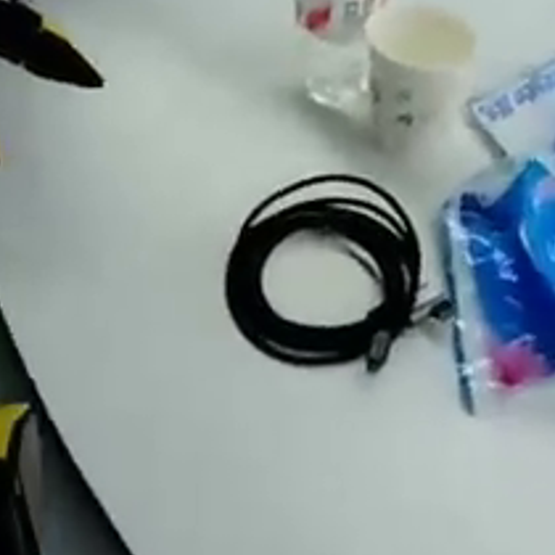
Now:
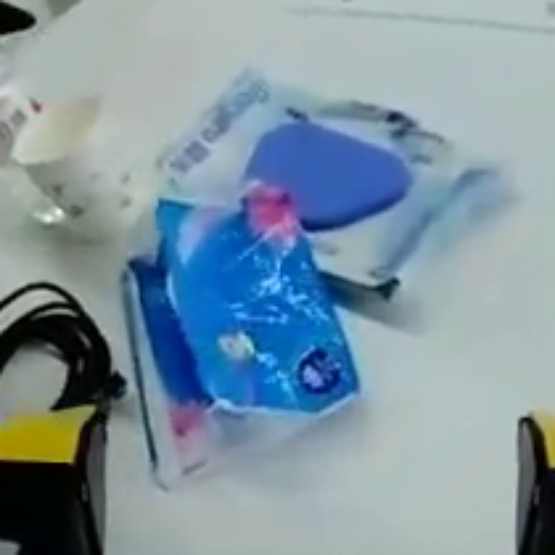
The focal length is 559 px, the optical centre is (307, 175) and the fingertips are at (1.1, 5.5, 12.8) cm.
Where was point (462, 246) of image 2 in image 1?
out of view
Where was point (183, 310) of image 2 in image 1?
[542, 265]
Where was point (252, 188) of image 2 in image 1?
out of view
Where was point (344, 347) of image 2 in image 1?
out of view
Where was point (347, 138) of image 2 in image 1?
out of view
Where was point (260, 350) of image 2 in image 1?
out of view
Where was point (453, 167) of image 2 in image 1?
out of view
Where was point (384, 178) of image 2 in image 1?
out of view
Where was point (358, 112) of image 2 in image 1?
out of view
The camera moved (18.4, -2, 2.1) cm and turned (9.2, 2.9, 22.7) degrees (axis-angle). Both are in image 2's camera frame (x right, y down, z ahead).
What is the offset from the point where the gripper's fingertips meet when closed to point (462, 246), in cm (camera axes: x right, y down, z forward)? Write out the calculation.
Match in image 1: out of view, so can't triangulate
Estimated depth ≈ 27.7 cm
Right of the camera ≈ 7.9 cm
Down from the camera ≈ 3.6 cm
From the fingertips = (right, down, depth) − fingertips = (7.9, 3.6, 27.7) − (1.1, 5.5, 12.8) = (6.8, -1.9, 14.9) cm
Would the fingertips close on that exact spot? no
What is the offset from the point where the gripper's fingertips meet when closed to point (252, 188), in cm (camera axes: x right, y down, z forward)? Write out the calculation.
Match in image 1: out of view, so can't triangulate
Estimated depth ≈ 29.4 cm
Right of the camera = (x − centre x) × depth ÷ focal length = (252 − 307) × 29.4 ÷ 559 = -2.9 cm
Down from the camera = (y − centre y) × depth ÷ focal length = (188 − 175) × 29.4 ÷ 559 = 0.7 cm
From the fingertips = (right, down, depth) − fingertips = (-2.9, 0.7, 29.4) − (1.1, 5.5, 12.8) = (-4.0, -4.8, 16.6) cm
Would the fingertips close on that exact spot? no
